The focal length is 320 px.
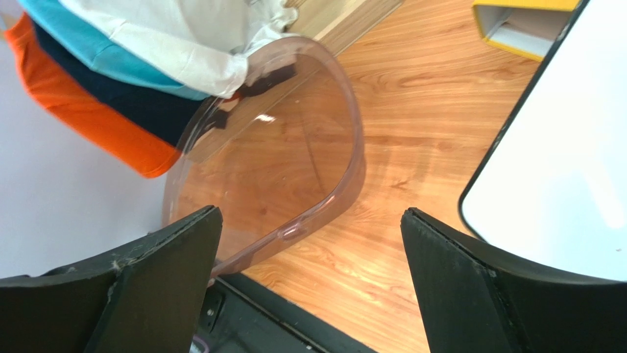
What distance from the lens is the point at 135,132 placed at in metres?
0.57

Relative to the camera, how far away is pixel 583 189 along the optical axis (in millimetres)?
229

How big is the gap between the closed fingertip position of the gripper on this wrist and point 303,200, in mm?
380

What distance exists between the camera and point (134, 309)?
79 mm

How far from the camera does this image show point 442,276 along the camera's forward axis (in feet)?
0.33

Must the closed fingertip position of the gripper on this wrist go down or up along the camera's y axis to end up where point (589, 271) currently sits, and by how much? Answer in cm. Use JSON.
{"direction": "down", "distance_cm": 5.5}

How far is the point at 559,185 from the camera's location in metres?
0.24

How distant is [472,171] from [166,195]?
52.8cm

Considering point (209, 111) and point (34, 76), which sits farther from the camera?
point (209, 111)

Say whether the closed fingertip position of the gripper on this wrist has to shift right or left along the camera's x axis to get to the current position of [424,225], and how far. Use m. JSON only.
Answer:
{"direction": "right", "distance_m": 0.043}

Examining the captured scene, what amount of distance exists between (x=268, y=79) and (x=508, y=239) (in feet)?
1.53

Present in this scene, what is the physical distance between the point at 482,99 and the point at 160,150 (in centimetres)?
54.9

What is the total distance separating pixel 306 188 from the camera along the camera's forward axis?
0.53 meters

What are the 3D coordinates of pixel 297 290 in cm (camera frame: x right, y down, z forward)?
(-1.8, 17.4, 47.7)

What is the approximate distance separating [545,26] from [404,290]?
0.35 m

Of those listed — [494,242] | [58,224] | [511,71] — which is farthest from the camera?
[58,224]

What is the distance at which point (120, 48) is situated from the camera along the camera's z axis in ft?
1.51

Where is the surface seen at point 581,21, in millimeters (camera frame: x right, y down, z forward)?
(186, -105, 214)

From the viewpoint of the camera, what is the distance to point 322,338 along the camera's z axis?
0.42m

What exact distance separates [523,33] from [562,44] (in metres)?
0.18

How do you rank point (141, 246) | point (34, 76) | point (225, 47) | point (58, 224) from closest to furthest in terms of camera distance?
point (141, 246)
point (34, 76)
point (225, 47)
point (58, 224)

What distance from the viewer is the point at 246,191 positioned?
0.64m

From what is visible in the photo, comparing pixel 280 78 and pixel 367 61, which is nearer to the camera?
pixel 367 61

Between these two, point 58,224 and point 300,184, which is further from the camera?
point 58,224

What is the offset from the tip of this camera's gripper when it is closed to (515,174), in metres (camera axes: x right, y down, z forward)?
(0.179, -0.018, 0.123)

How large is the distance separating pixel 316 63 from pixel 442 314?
1.471ft

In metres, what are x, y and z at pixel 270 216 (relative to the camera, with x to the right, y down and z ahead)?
(-0.069, 0.074, 0.567)
